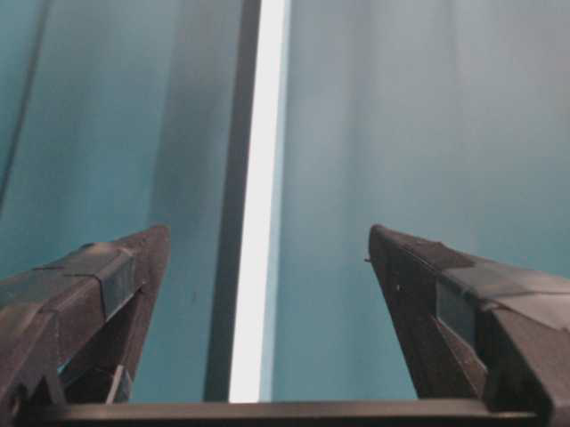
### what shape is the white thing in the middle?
it's a long, thin, straight strip.

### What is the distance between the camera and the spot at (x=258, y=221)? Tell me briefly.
About 15.8 inches.

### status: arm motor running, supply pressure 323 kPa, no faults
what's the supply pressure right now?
323 kPa

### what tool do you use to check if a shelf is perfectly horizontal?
a spirit level

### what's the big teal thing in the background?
a flat surface

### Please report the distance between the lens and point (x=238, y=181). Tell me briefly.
About 16.3 inches from the camera.

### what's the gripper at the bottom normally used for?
it's used for grabbing and holding things.

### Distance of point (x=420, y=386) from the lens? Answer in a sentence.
I'd estimate 5.3 inches.

